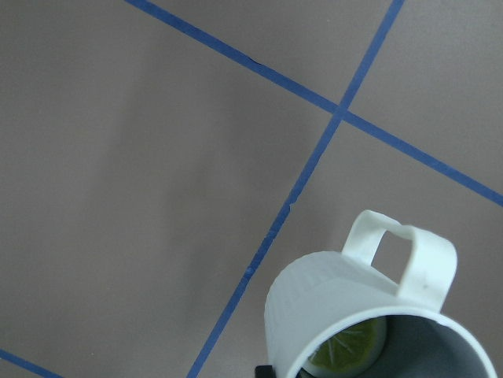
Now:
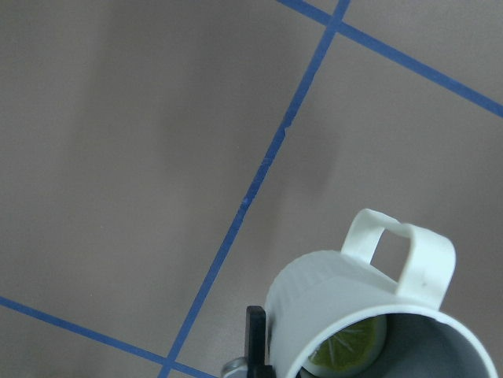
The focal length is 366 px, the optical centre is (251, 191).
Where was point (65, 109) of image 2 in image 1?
[84, 176]
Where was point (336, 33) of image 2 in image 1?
[342, 121]
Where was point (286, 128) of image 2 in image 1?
[291, 204]
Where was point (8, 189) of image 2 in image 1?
[21, 247]
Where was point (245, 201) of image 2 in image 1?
[249, 270]
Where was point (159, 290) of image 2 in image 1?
[159, 352]
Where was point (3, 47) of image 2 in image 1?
[31, 118]
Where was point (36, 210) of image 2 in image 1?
[46, 269]
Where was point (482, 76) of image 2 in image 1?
[478, 166]
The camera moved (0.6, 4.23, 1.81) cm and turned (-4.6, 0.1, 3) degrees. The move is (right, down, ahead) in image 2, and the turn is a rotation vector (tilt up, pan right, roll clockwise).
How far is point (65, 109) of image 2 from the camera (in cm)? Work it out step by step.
Same point in image 1: (84, 176)
Lens distortion: small
Corrected for the turn = (84, 176) rotated by (4.6, -0.1, -3) degrees = (81, 155)
Parallax in y = 155 − 109 = 46 px
Pixels from centre = 155 − 191 = -36 px
Depth = (focal length × move down − pixels from centre × move ahead) ÷ parallax = (366 × 4.23 − (-36) × 1.81) ÷ 46 = (1548.18 − (-65.16)) ÷ 46 = 1613.34 ÷ 46 = 35.1 cm
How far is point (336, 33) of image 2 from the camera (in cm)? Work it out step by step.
Same point in image 1: (342, 121)
Lens distortion: small
Corrected for the turn = (342, 121) rotated by (4.6, -0.1, -3) degrees = (338, 85)
Parallax in y = 85 − 33 = 52 px
Pixels from centre = 85 − 191 = -106 px
Depth = (focal length × move down − pixels from centre × move ahead) ÷ parallax = (366 × 4.23 − (-106) × 1.81) ÷ 52 = (1548.18 − (-191.86)) ÷ 52 = 1740.04 ÷ 52 = 33.5 cm
